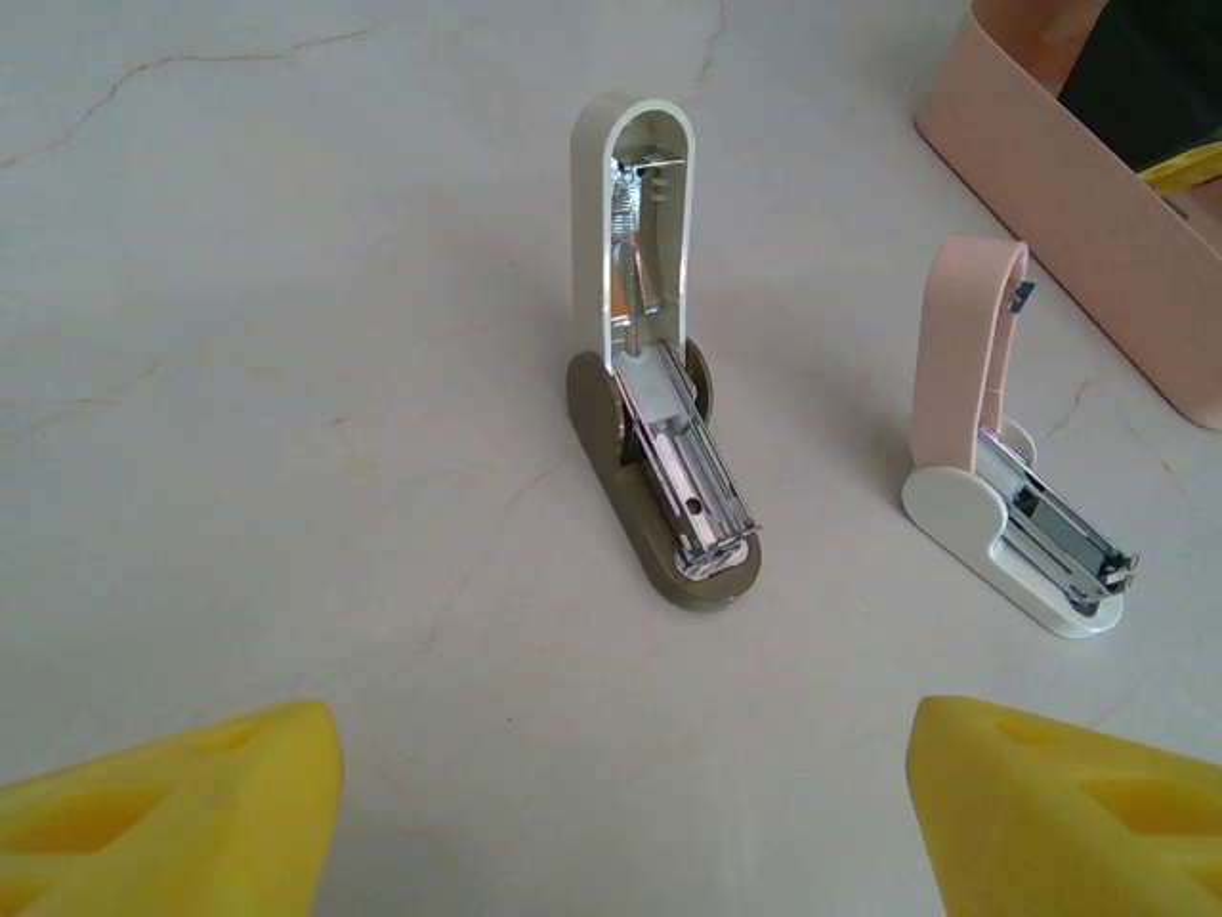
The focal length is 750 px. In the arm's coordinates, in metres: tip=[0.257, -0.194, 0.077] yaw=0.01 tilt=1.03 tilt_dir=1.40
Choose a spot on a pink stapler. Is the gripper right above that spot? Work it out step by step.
Pink stapler: pixel (1001, 514)
Spot straight below the gripper: (535, 803)
Offset right in the picture: about 0.108 m
Offset up in the picture: about 0.064 m
Picture right, in the arm's axes = (cos(yaw), sin(yaw)) = (cos(0.01), sin(0.01)) = (1.000, 0.010)
Picture up, in the arm's axes = (-sin(yaw), cos(yaw)) = (-0.010, 1.000)
Move = offset right * picture right + offset up * picture up = 0.108 * (1.000, 0.010) + 0.064 * (-0.010, 1.000) = (0.107, 0.065) m
Goal = tip + move = (0.257, -0.194) + (0.107, 0.065) = (0.364, -0.129) m
Length of the move = sqrt(0.107^2 + 0.065^2) = 0.125 m
Lined up (within 0.02 m)? 0.125 >= 0.02, so no
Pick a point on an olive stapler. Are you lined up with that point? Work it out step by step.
Olive stapler: pixel (669, 497)
Spot straight below the gripper: (535, 803)
Offset right in the picture: about 0.024 m
Offset up in the picture: about 0.062 m
Picture right, in the arm's axes = (cos(yaw), sin(yaw)) = (cos(0.01), sin(0.01)) = (1.000, 0.010)
Picture up, in the arm's axes = (-sin(yaw), cos(yaw)) = (-0.010, 1.000)
Move = offset right * picture right + offset up * picture up = 0.024 * (1.000, 0.010) + 0.062 * (-0.010, 1.000) = (0.023, 0.062) m
Goal = tip + move = (0.257, -0.194) + (0.023, 0.062) = (0.280, -0.132) m
Length of the move = sqrt(0.023^2 + 0.062^2) = 0.066 m
Lined up (within 0.02 m)? 0.066 >= 0.02, so no
